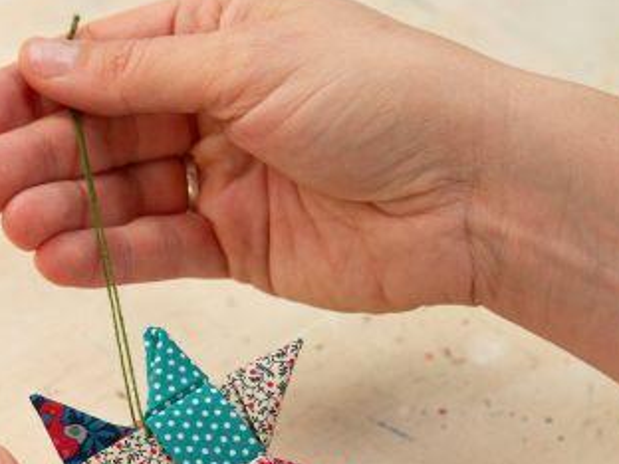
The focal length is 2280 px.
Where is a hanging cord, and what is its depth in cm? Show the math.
Location: (106, 264)
Endpoints: (74, 14), (137, 423)
Apparent size = √((137 - 74)² + (423 - 14)²) = 414 px
True size ≈ 10.5 cm
Depth = focal length × true size / apparent size = 2280 × 10.5 / 414 = 57.8 cm
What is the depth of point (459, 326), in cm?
61.1
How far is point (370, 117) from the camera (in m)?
0.547
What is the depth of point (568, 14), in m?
0.708
